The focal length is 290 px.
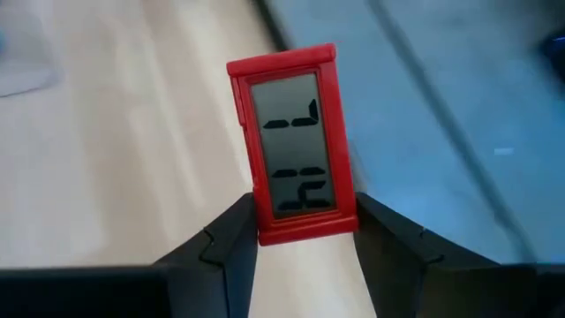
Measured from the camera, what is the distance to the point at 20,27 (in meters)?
0.31

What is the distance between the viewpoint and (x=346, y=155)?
9.5cm

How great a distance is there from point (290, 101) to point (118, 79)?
0.30m

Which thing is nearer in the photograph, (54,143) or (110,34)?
(54,143)

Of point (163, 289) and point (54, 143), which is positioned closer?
point (163, 289)

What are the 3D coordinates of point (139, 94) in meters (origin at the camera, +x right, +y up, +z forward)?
(-0.158, 0.071, 0.319)

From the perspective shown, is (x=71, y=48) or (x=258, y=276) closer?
(x=258, y=276)

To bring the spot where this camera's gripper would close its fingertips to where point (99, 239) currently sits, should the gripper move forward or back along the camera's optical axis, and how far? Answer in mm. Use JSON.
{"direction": "forward", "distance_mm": 155}

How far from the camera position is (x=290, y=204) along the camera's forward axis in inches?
3.88

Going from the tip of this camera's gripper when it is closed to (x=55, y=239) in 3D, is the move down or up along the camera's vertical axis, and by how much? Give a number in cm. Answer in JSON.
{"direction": "down", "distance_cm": 5.5}

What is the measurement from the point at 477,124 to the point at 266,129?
6.236 ft

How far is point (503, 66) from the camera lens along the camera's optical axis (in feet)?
6.08

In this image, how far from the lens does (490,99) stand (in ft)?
5.60

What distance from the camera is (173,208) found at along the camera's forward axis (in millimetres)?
290

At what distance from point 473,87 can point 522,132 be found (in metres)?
0.39

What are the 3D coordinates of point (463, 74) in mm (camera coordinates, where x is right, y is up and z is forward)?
(1107, 504, 1721)

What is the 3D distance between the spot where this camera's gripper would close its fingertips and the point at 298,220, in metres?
0.01

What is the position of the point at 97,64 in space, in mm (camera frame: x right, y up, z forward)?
(-206, 105, 318)

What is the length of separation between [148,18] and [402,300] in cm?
40.3

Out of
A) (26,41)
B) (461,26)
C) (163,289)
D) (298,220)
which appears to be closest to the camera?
(163,289)

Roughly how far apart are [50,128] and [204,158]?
0.500 ft

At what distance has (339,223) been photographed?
9.6 cm

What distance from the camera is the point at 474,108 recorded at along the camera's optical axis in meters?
1.65

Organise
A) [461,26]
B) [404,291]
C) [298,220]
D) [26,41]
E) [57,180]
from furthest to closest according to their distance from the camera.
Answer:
1. [461,26]
2. [26,41]
3. [57,180]
4. [298,220]
5. [404,291]

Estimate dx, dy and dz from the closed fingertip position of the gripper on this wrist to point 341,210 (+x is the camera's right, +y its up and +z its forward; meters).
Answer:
(0.010, 0.001, -0.012)

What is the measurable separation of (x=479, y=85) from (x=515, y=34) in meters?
0.68

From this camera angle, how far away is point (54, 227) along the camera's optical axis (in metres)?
0.26
